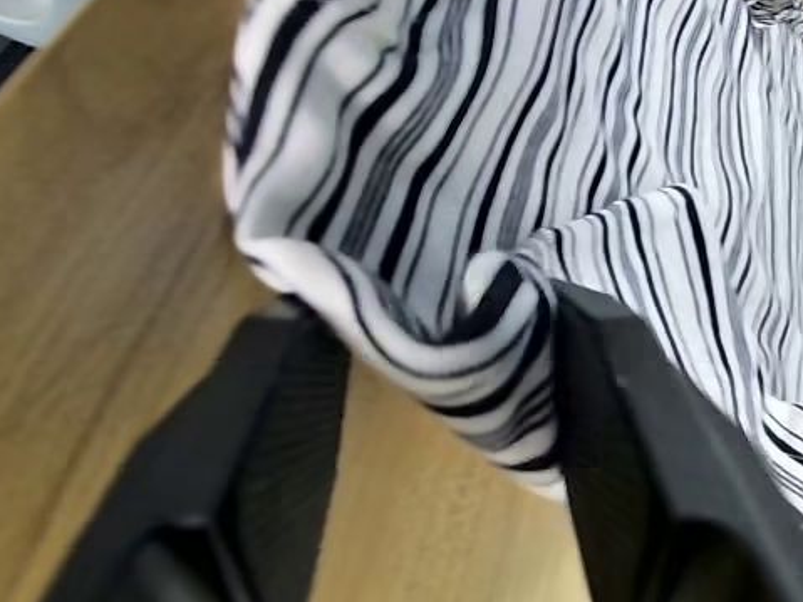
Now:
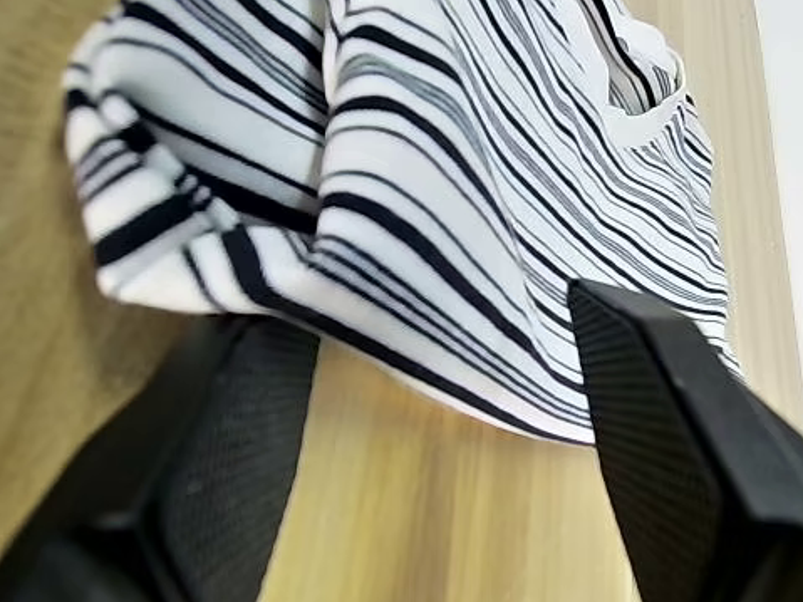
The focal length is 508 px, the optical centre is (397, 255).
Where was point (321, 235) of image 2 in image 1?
moved
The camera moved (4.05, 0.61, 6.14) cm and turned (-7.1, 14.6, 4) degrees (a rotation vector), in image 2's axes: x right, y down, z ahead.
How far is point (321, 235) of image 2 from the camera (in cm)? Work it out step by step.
Same point in image 1: it moved, so can't triangulate
Depth by eye ≈ 8.4 cm
